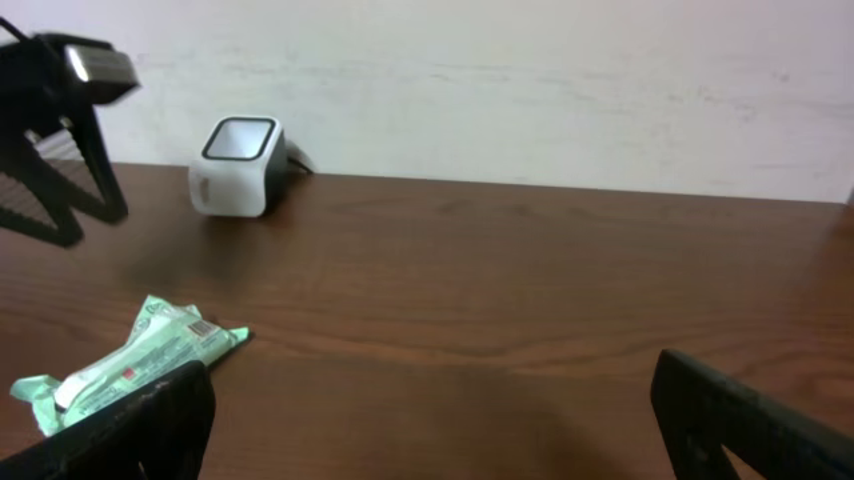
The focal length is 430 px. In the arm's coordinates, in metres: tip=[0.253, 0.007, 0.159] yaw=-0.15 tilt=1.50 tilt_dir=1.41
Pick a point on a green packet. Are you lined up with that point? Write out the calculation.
Green packet: pixel (174, 339)
Where the gripper would land if lowered vertically: below the image
Gap right in the image ≈ -0.168 m
Gap up in the image ≈ 0.158 m
Image right, in the arm's axes = (cos(yaw), sin(yaw)) = (cos(-0.15), sin(-0.15)) = (0.989, -0.149)
Image up, in the arm's axes = (-sin(yaw), cos(yaw)) = (0.149, 0.989)
Move = gap right · image right + gap up · image up = -0.168 · (0.989, -0.149) + 0.158 · (0.149, 0.989) = (-0.143, 0.181) m
Goal = tip + move = (0.253, 0.007) + (-0.143, 0.181) = (0.110, 0.188) m
Distance to move = √((-0.143)² + 0.181²) = 0.231 m
Lined up (within 0.02 m)? 0.231 ≥ 0.02, so no
